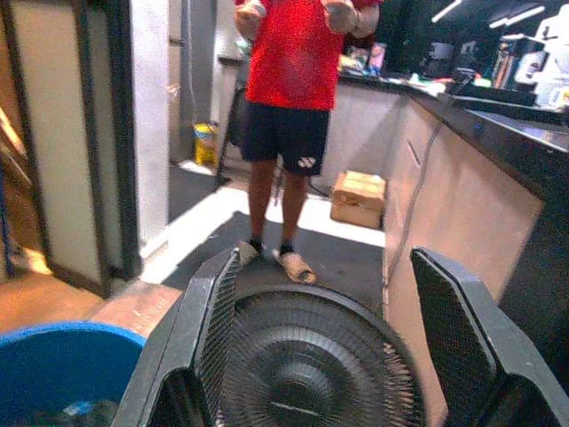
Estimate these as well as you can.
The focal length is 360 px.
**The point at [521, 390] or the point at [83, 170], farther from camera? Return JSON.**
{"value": "point at [83, 170]"}

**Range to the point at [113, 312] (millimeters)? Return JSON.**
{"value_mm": 1178}

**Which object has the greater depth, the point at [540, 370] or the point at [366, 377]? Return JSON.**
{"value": "point at [366, 377]"}

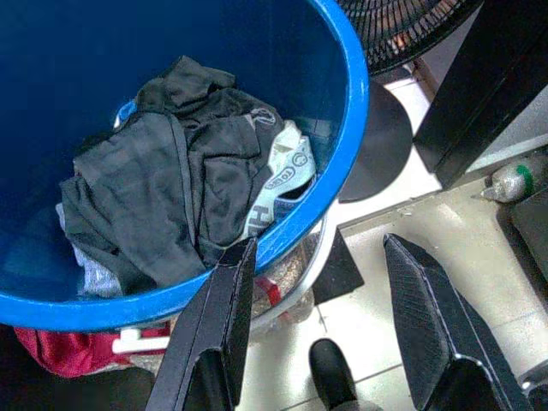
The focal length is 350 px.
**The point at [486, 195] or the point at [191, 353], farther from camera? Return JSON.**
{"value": "point at [486, 195]"}

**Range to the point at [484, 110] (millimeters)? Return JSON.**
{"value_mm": 547}

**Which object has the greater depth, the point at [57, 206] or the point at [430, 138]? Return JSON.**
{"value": "point at [430, 138]"}

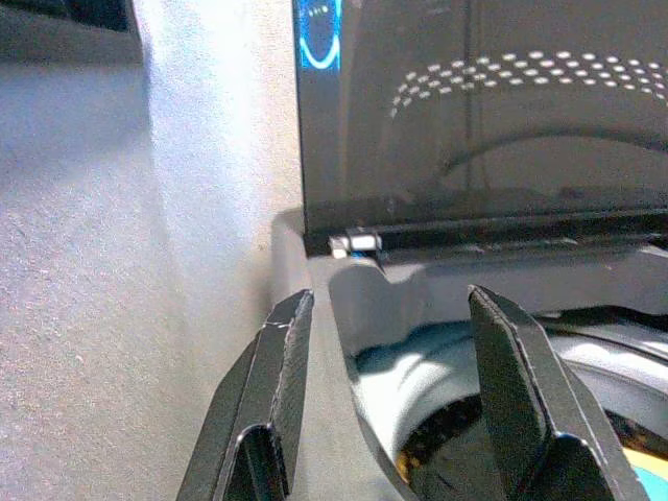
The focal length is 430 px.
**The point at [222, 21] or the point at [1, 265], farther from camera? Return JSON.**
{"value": "point at [222, 21]"}

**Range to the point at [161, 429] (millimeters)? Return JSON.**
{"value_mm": 413}

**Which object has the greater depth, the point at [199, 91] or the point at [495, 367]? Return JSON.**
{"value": "point at [199, 91]"}

